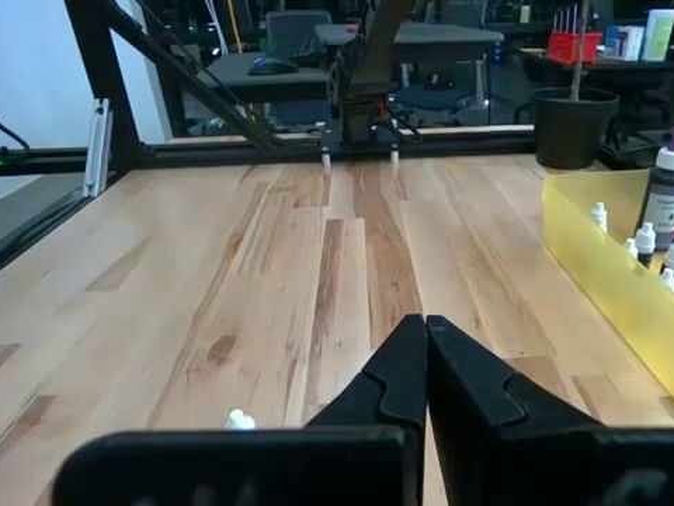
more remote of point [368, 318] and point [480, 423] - Point [368, 318]
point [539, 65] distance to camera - 253 cm
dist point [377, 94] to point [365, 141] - 8 cm
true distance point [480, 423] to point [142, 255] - 50 cm
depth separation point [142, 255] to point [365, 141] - 24 cm
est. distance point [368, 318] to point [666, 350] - 21 cm
